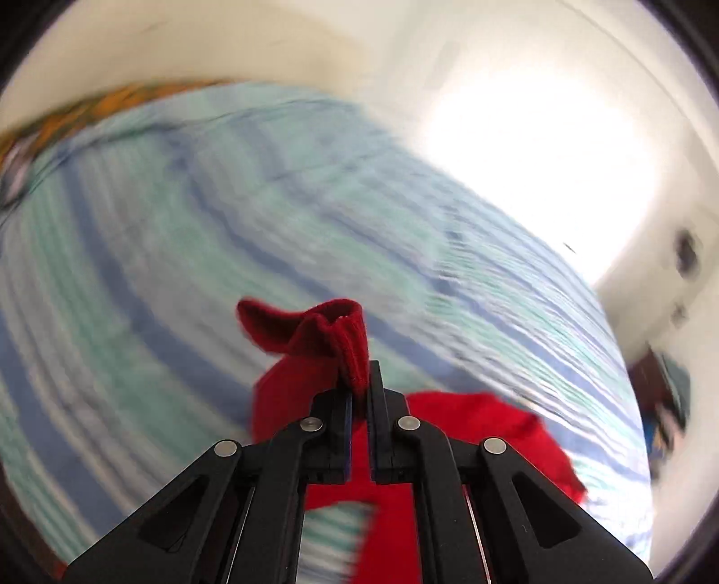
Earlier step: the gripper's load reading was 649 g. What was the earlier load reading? 649 g
Calculate the distance from the surface at (573, 355) to the red jumper located at (472, 426). Measure in centimeters. approx. 56.4 cm
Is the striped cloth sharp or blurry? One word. Blurry
the depth at the surface at (370, 491), in centimeters? approx. 24.7 cm
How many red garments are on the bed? Just one
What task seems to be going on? The gripper seems to be handling or folding a red garment on a bed.
